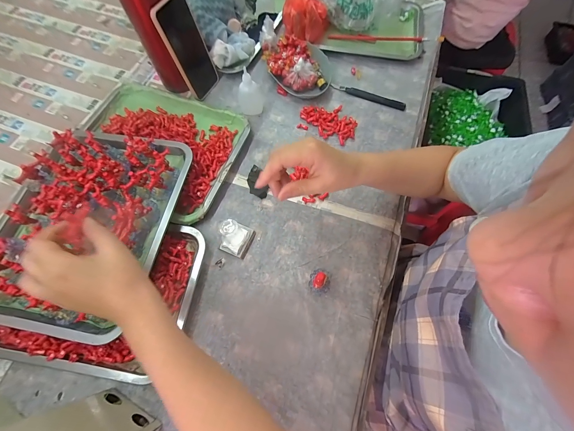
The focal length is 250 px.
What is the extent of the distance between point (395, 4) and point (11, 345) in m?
0.910

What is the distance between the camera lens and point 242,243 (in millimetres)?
398

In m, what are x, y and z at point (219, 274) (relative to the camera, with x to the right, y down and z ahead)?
(-0.104, 0.091, 0.389)

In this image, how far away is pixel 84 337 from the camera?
0.315 metres

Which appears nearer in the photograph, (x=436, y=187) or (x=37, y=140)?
(x=436, y=187)

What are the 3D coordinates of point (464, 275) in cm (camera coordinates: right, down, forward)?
(16.7, 5.7, 23.9)

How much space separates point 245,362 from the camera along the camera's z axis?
345mm

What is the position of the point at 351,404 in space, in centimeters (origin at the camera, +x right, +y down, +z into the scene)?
(8.2, 24.3, 32.6)

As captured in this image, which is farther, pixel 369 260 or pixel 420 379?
pixel 369 260

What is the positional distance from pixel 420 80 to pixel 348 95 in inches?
6.43

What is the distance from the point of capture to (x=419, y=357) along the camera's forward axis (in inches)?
10.24

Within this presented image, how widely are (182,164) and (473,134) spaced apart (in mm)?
832

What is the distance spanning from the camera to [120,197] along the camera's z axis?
1.329ft

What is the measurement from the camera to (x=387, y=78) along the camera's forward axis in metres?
0.546

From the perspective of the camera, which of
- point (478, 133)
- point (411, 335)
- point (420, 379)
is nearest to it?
point (420, 379)

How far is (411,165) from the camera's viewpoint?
0.360 metres

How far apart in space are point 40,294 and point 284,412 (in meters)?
0.298

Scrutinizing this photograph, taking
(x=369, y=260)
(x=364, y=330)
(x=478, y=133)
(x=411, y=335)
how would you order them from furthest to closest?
(x=478, y=133) → (x=369, y=260) → (x=364, y=330) → (x=411, y=335)

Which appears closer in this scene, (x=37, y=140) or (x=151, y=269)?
(x=151, y=269)

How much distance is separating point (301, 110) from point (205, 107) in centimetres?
18.9

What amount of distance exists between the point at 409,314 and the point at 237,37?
59.5cm

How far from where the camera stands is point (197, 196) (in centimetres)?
42.8

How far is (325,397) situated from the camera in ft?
1.067
